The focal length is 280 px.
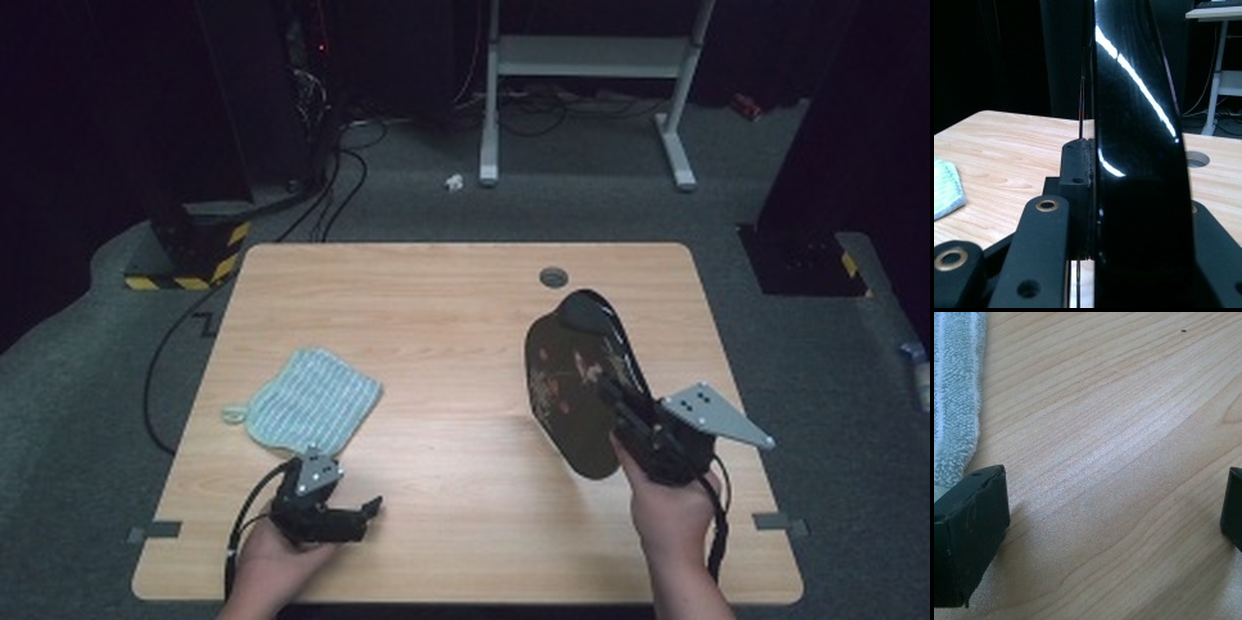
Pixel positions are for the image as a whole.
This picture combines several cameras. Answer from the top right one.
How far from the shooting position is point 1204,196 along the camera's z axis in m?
0.368

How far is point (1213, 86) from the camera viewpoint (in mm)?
1675

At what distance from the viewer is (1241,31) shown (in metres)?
1.615

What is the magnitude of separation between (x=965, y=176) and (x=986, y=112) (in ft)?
0.996

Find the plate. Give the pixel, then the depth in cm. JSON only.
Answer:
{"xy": [1136, 147], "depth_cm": 5.7}

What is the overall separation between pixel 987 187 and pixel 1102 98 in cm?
40.9

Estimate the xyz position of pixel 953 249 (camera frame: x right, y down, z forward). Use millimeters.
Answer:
(-29, 21, 59)

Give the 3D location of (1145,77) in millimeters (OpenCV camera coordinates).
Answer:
(13, -17, 63)

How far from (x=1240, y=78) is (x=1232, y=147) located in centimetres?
139.0

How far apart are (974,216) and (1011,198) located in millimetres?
56

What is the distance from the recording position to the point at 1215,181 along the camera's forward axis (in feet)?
1.290

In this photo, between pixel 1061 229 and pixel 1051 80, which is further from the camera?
pixel 1051 80

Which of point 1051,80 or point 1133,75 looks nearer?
point 1133,75

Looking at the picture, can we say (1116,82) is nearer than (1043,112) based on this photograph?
Yes

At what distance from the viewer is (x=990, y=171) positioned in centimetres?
47.2

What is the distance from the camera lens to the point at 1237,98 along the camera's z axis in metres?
1.907

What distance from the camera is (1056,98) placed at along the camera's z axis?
5.208 feet

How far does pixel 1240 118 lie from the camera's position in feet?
6.287
